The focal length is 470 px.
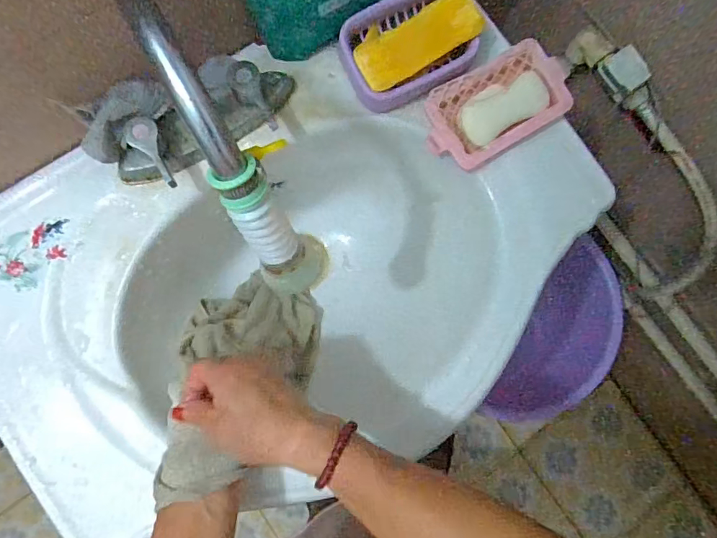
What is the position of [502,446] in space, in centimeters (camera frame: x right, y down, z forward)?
(35.3, 43.3, 116.1)

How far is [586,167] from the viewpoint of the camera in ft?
1.52

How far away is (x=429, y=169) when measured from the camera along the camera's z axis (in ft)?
1.71

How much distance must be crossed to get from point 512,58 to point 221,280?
38.4 cm

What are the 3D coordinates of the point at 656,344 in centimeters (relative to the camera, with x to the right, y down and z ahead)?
(55.9, 14.1, 89.4)

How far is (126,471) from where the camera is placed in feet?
1.37

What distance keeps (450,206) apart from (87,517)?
17.80 inches

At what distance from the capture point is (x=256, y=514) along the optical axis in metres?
1.11

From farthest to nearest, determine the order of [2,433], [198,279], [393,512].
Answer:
[198,279], [2,433], [393,512]

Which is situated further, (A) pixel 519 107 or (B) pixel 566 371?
(B) pixel 566 371

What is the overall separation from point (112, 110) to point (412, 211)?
0.32m

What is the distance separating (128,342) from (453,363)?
12.27 inches

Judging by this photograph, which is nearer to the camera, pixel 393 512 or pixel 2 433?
pixel 393 512

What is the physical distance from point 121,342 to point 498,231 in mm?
381

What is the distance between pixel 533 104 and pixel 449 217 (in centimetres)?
13.9

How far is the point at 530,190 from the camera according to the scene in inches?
18.64

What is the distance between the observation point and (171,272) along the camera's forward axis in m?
0.48

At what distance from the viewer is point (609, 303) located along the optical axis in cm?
83.1

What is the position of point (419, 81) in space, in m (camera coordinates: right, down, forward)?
(0.058, -0.176, 0.444)

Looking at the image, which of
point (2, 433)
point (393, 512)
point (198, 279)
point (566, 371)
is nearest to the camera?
point (393, 512)

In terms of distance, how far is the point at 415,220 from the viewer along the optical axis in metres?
0.55

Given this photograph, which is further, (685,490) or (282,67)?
(685,490)

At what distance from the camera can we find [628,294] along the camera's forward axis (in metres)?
0.86
